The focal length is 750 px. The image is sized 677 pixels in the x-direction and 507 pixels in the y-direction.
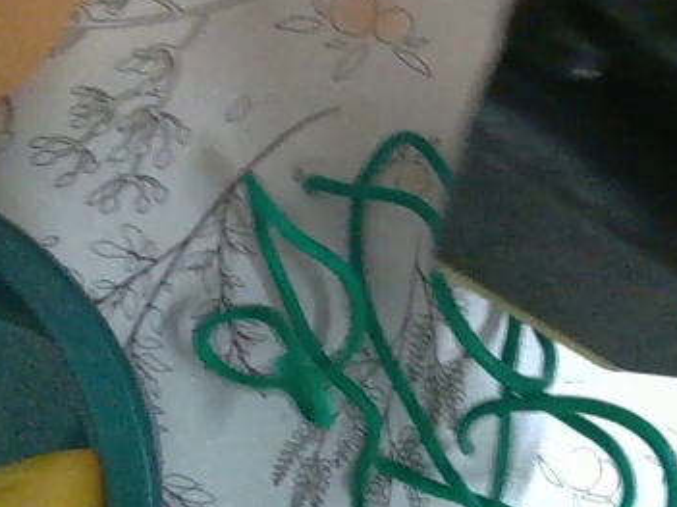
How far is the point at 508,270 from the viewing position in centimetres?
9.5

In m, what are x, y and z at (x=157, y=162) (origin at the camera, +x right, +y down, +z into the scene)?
(-0.039, -0.020, 0.167)

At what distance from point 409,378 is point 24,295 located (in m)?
0.09

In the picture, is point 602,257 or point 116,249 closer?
point 602,257

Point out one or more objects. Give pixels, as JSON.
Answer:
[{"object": "green cable", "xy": [317, 390]}]

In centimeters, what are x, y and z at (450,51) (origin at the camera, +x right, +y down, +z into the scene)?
(2.6, -4.7, 17.2)

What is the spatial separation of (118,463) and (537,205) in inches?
2.24

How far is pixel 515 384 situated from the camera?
0.528ft

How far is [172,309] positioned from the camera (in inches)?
6.42

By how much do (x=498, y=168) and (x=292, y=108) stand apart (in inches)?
4.01

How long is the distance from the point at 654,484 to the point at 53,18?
0.16m

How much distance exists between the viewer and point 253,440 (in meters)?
0.16

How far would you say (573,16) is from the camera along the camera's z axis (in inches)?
2.34

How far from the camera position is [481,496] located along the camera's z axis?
15.9 cm

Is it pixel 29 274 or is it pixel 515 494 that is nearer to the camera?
pixel 29 274

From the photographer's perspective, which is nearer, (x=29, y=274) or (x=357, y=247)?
(x=29, y=274)

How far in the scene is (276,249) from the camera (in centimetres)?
16.5

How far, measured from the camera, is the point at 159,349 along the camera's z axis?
16.2 cm
